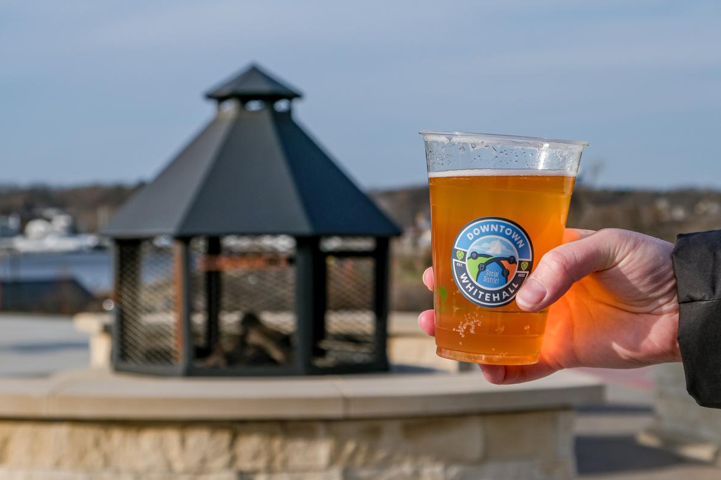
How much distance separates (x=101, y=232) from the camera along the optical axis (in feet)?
18.3

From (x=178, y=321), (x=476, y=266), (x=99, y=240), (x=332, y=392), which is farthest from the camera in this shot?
(x=99, y=240)

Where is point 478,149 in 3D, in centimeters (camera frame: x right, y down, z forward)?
(20, -15, 148)

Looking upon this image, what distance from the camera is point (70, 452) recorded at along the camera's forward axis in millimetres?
4203

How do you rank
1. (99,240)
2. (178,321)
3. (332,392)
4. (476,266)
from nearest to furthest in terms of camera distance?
1. (476,266)
2. (332,392)
3. (178,321)
4. (99,240)

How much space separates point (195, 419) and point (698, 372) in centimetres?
305

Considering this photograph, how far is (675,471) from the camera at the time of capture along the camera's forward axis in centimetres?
651

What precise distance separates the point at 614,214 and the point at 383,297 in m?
10.0

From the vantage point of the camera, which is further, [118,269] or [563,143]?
[118,269]

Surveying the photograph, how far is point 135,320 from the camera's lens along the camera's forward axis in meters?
5.61

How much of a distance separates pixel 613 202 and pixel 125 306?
1069 cm

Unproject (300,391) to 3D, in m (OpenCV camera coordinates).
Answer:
(-0.29, 0.72, 4.27)

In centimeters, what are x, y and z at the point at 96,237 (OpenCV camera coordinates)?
(-174, -2, 589)

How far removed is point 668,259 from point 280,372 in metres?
3.59

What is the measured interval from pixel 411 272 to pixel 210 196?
37.1ft

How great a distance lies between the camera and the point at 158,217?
17.1ft

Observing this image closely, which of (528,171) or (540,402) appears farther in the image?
(540,402)

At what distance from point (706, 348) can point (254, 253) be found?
452cm

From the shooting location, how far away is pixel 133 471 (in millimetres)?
4203

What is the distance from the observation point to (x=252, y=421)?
425 centimetres

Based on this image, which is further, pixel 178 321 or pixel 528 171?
pixel 178 321

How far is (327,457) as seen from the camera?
4.23m

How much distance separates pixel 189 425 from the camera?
13.8 ft
